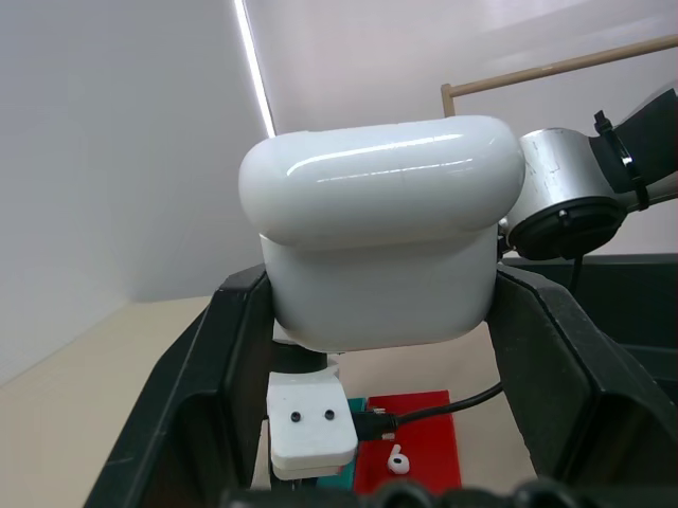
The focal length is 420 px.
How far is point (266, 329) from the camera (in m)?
0.087
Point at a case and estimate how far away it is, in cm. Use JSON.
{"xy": [381, 255], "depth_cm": 8.4}
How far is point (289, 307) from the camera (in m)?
0.089
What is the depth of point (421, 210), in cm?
7.3
